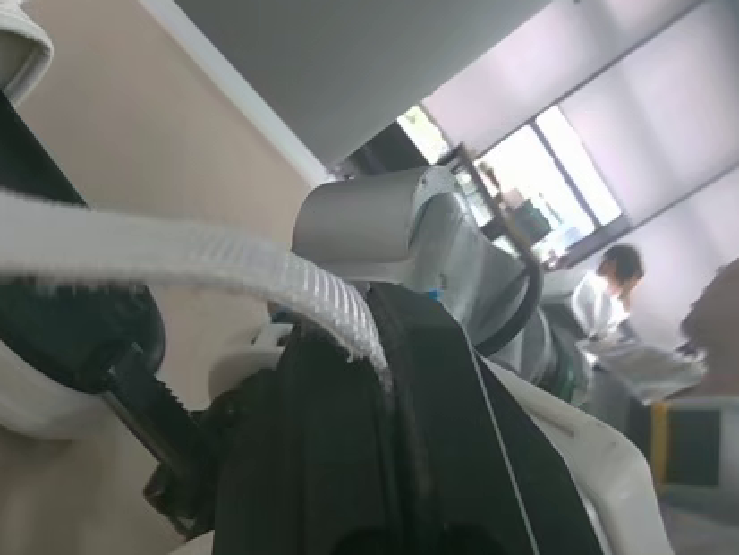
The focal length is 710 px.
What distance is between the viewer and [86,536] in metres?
0.19

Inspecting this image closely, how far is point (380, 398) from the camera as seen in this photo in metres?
0.07

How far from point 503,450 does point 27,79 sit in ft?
0.75

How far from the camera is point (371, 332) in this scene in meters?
0.07

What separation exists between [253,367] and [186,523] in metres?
0.04

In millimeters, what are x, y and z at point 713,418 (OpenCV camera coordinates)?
(157, 64, 338)

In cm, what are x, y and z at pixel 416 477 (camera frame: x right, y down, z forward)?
(0.4, 1.7, 6.2)

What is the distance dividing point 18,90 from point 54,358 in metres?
0.11

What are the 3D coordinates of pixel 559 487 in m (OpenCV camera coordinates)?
(0.017, 0.019, 0.064)

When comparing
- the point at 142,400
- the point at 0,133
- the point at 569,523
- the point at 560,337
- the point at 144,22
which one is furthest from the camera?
the point at 144,22

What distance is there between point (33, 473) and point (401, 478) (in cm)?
15.9

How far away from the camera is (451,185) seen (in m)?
0.23

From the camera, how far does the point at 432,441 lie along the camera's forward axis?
0.207 feet

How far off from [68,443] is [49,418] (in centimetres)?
2.1

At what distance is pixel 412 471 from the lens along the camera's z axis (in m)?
0.06

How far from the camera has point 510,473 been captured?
0.206 ft

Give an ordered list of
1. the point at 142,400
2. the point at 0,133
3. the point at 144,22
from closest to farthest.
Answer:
the point at 142,400 < the point at 0,133 < the point at 144,22

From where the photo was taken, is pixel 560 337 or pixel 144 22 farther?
pixel 144 22

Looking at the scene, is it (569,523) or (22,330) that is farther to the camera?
(22,330)

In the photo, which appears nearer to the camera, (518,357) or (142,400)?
(142,400)

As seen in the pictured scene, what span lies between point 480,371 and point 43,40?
20.1cm

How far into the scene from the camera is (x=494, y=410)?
0.07 metres

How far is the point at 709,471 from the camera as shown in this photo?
33.5cm
